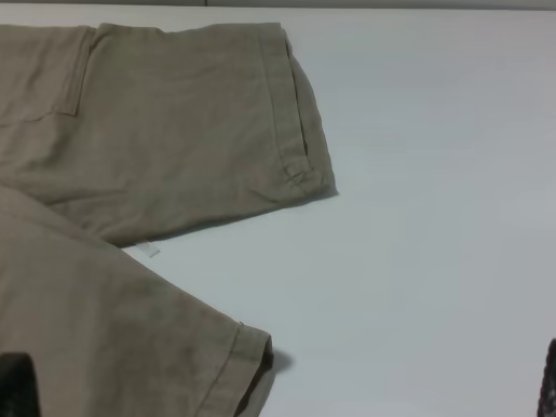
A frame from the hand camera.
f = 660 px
Please tell me the depth of point [242, 371] as seen from the camera. Use meters. 0.396m
Please tell me the depth of point [27, 200] as seen from the camera. Use meters. 0.477m
Please tell me the depth of the small white label at [149, 250] as seen from the camera. Use meters. 0.471m
Please tell me the depth of point [301, 59] as seen from the camera. Use meters. 0.630m
Please tell me the depth of point [286, 151] as seen from the camera. Use meters. 0.540m
Please tell me the depth of point [64, 90] as seen from the camera. Use meters. 0.575m
Please tell me the depth of point [173, 170] as seen from the camera. Use meters. 0.508m
